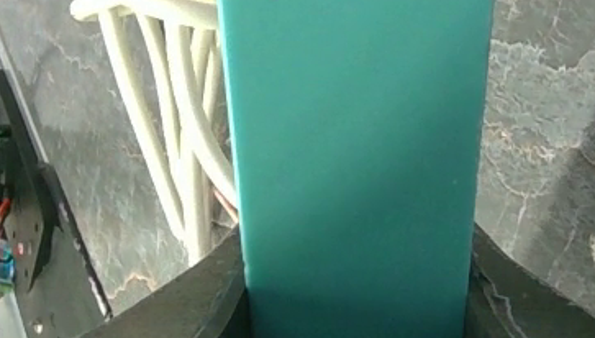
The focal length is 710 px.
the surface at [30, 117] ↔ the surface at [417, 58] distance - 50.1 cm
Euclidean the surface at [469, 58]–the surface at [463, 114] - 0.7 cm
closer one (the surface at [30, 117], the surface at [463, 114]) - the surface at [463, 114]
